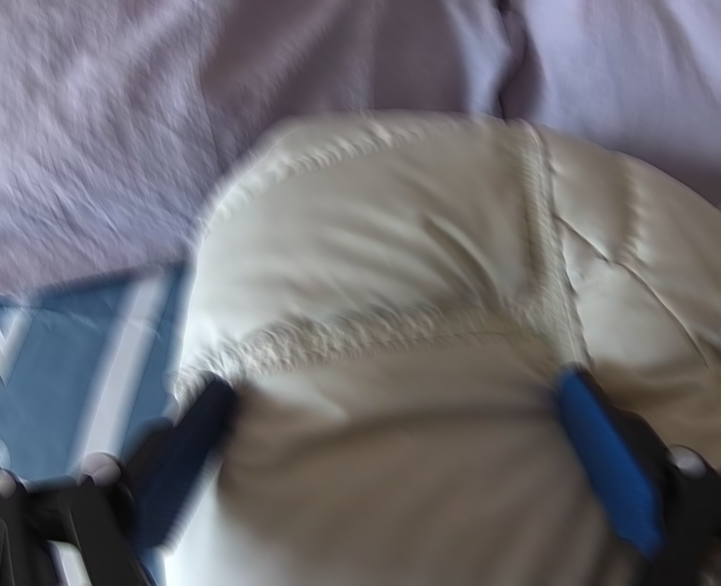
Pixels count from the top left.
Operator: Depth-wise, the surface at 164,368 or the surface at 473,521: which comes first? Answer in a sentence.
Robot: Of the surface at 473,521 and the surface at 164,368, the one nearer the lens is the surface at 473,521.
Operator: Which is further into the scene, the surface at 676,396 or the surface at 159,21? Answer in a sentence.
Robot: Between the surface at 676,396 and the surface at 159,21, the object deeper in the scene is the surface at 159,21.
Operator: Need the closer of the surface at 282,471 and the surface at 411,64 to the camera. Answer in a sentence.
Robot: Of the surface at 411,64 and the surface at 282,471, the one nearer the lens is the surface at 282,471.
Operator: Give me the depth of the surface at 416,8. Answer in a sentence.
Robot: Looking through the camera, the surface at 416,8 is about 20.7 centimetres away.
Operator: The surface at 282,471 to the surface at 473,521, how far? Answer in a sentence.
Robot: Taking depth into account, the surface at 282,471 and the surface at 473,521 are 4.8 centimetres apart.
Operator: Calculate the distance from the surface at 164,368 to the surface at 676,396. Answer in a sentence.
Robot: Between the surface at 164,368 and the surface at 676,396, the distance is 25.2 centimetres.
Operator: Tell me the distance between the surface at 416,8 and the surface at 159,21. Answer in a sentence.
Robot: The real-world distance between the surface at 416,8 and the surface at 159,21 is approximately 14.8 centimetres.
